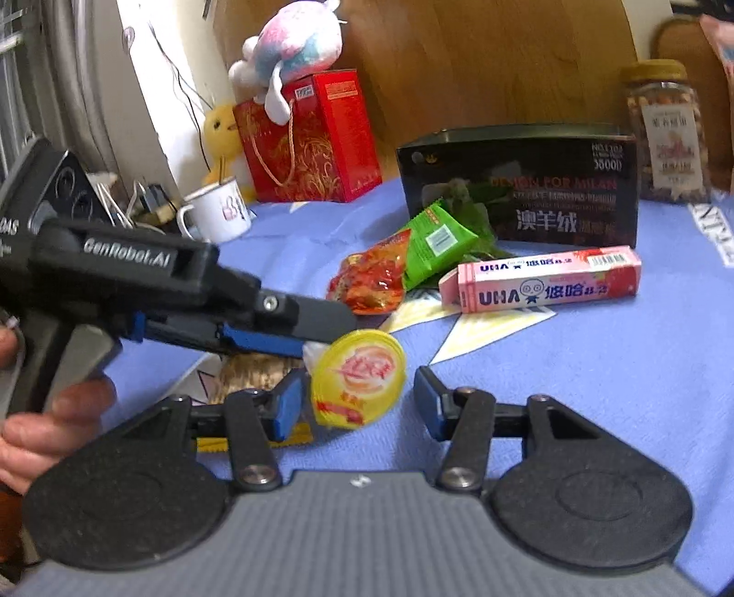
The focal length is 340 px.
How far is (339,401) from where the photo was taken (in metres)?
0.135

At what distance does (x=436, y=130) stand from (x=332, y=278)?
13.17 inches

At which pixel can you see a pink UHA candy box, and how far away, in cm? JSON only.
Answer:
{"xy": [542, 280], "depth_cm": 16.8}

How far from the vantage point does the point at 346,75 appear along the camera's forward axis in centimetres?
42.3

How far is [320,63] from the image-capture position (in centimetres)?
40.0

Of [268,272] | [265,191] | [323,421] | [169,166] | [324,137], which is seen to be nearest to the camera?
[323,421]

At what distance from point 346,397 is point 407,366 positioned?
4.6cm

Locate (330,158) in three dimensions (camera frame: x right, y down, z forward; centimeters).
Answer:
(-4.0, -18.7, 44.5)

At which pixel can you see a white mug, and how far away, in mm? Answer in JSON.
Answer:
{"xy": [220, 211], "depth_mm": 446}

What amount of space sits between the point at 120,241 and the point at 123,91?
2.804 feet

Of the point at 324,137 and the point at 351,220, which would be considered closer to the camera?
the point at 351,220

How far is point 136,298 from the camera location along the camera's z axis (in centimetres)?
9.7

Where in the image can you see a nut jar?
[664, 133]

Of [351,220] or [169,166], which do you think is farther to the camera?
[169,166]

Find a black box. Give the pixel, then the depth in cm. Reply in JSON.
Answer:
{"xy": [523, 183], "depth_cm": 22.0}

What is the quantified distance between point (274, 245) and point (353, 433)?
0.273 m

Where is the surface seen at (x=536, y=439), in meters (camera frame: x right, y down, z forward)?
(0.040, 0.033, 0.065)

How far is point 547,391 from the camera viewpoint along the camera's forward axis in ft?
0.423

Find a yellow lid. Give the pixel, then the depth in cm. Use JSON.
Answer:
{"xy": [358, 378], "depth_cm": 13.5}

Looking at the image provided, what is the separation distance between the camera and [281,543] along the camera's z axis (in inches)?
1.56

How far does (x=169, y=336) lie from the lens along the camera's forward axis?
0.524 ft

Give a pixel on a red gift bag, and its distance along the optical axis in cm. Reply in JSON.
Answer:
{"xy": [312, 137], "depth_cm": 44.1}

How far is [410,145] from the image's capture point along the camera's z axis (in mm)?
263
